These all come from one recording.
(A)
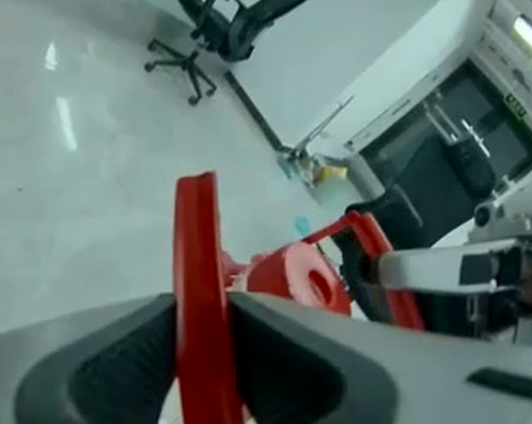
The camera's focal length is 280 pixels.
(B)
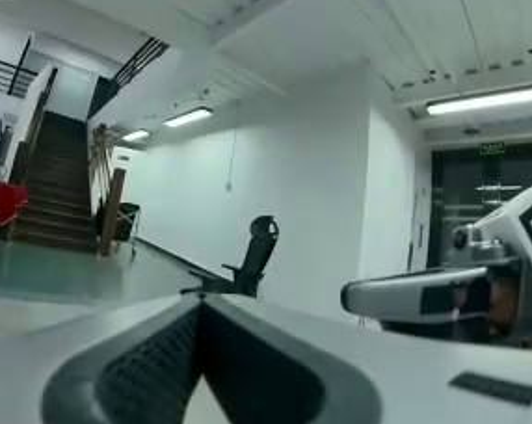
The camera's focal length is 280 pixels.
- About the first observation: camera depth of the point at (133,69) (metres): 1.42
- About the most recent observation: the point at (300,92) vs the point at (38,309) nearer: point at (38,309)
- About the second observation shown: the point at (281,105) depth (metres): 3.32
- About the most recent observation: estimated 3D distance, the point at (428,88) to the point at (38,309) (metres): 4.22
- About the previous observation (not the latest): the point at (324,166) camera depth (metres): 2.73
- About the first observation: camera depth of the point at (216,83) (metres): 2.38
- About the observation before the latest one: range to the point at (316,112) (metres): 2.30
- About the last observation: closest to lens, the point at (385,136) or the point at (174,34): point at (174,34)
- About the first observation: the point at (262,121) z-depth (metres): 2.54
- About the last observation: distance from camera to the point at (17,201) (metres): 2.08
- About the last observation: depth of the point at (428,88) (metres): 2.85
